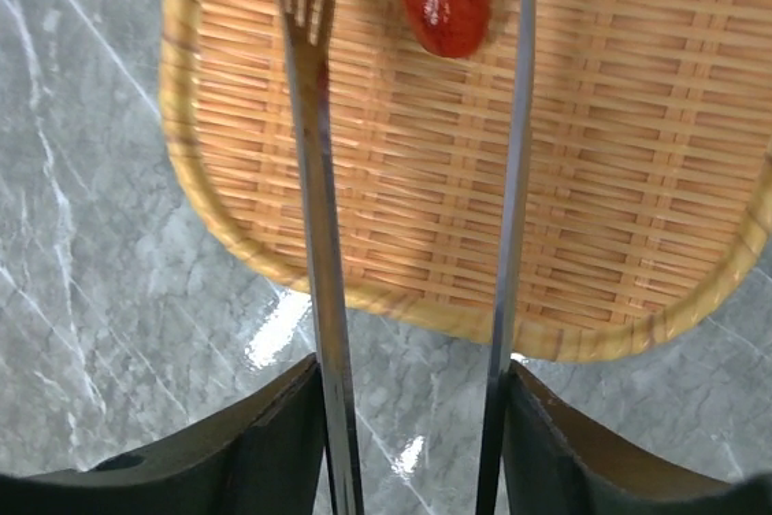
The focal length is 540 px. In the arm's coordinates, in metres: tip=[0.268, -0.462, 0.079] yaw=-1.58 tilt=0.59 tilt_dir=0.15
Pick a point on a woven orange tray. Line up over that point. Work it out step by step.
Woven orange tray: pixel (689, 82)
Spot straight below the gripper: (432, 321)
Offset right in the image ≈ 0.077 m
Offset up in the image ≈ 0.078 m
Image right, in the arm's axes = (cos(yaw), sin(yaw)) = (cos(-1.58), sin(-1.58)) = (-0.009, -1.000)
Image up, in the arm's axes = (-sin(yaw), cos(yaw)) = (1.000, -0.009)
Move = offset right × image right + offset up × image up = 0.077 × (-0.009, -1.000) + 0.078 × (1.000, -0.009) = (0.077, -0.078) m
New position = tip + move = (0.268, -0.462) + (0.077, -0.078) = (0.345, -0.540) m
Length of the move = √(0.077² + (-0.078)²) = 0.110 m
Lined up already (within 0.02 m)? 0.110 ≥ 0.02, so no
